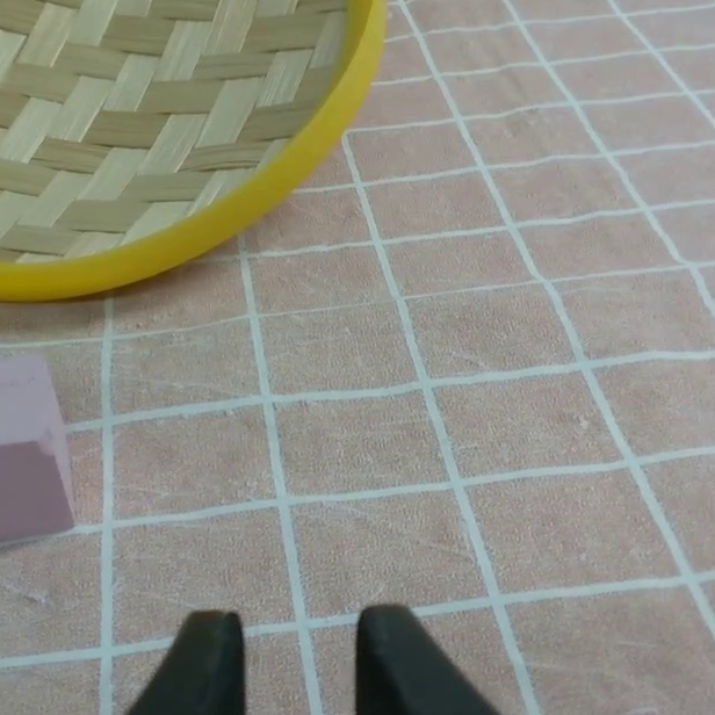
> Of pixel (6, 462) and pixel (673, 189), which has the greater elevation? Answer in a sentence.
The one that's higher is pixel (6, 462).
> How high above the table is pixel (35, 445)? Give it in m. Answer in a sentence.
Measured up from the table, pixel (35, 445) is at 0.032 meters.
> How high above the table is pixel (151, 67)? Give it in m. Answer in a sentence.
Measured up from the table, pixel (151, 67) is at 0.028 meters.
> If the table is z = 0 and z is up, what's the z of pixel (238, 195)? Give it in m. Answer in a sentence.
Relative to the table, the height of pixel (238, 195) is 0.030 meters.
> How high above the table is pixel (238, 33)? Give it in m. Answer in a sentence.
Measured up from the table, pixel (238, 33) is at 0.041 meters.
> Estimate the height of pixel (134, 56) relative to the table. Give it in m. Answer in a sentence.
Pixel (134, 56) is 0.029 meters above the table.
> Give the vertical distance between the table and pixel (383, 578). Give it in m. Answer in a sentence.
Relative to the table, the height of pixel (383, 578) is 0.000 meters.
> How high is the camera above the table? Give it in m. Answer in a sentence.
The camera is 0.214 meters above the table.
